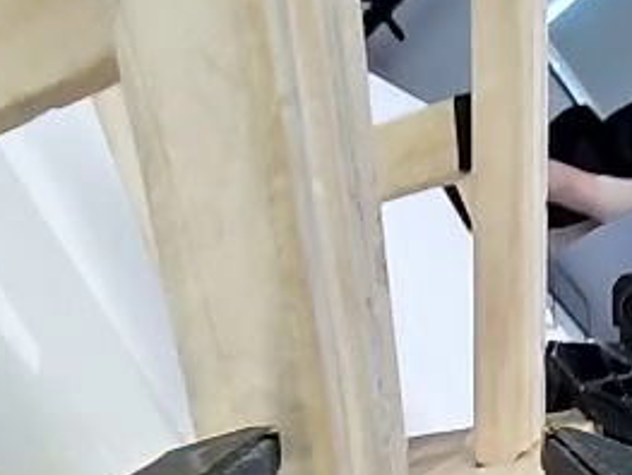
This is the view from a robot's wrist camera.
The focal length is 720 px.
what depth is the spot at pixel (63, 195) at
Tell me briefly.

About 347 mm from the camera.

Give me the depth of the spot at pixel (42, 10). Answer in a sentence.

That's 134 mm.

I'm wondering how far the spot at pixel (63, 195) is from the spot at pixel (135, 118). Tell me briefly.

Around 237 mm, point to point.

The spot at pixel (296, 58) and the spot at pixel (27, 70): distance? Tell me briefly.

~48 mm

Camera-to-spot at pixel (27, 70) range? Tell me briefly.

Roughly 137 mm.

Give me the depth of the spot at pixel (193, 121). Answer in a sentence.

The spot at pixel (193, 121) sits about 119 mm away.

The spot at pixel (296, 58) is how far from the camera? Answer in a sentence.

The camera is 116 mm from the spot at pixel (296, 58).

